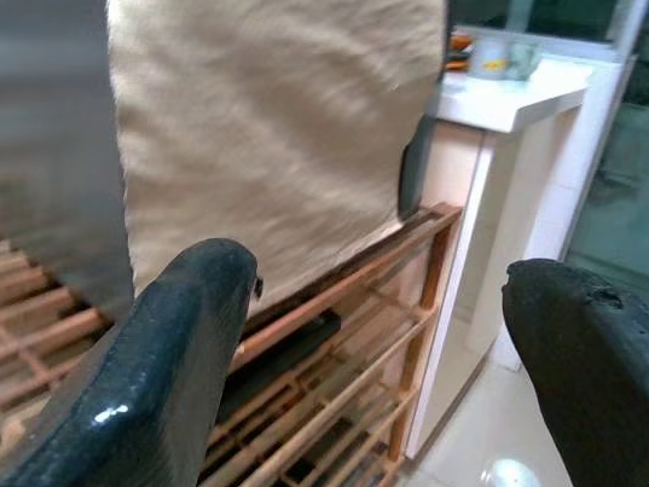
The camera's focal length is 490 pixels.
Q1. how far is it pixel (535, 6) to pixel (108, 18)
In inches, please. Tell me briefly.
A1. It's about 44 in.

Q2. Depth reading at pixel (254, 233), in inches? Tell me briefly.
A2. Somewhere near 15 in.

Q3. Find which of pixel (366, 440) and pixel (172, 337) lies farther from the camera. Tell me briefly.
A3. Farther: pixel (366, 440)

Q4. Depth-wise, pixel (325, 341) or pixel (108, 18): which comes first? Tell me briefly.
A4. Closer: pixel (108, 18)

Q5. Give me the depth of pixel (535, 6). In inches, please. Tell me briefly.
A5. 43 in or so.

